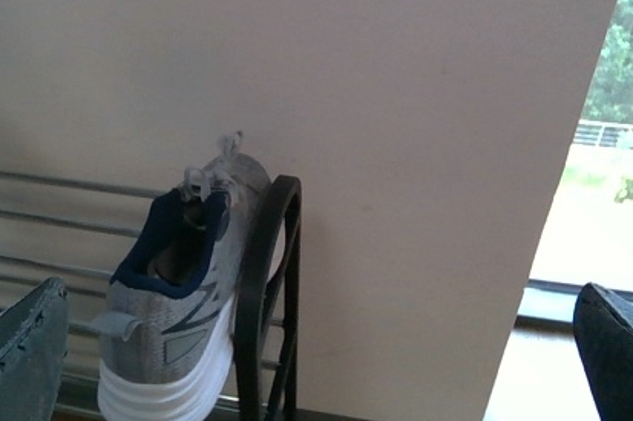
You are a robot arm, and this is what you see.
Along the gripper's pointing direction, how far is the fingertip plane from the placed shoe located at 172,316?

It's 8.1 in.

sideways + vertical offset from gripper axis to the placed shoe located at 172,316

The gripper should go 2.8 in to the left and 8.1 in down.

